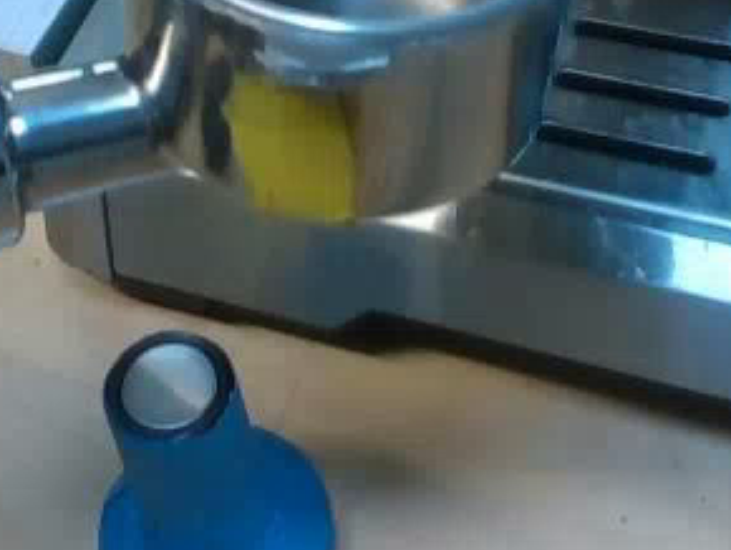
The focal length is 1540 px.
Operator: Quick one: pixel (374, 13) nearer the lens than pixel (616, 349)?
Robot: yes
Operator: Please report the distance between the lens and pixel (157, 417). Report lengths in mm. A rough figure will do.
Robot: 278 millimeters
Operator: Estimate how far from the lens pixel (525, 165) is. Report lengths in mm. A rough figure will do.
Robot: 320 millimeters
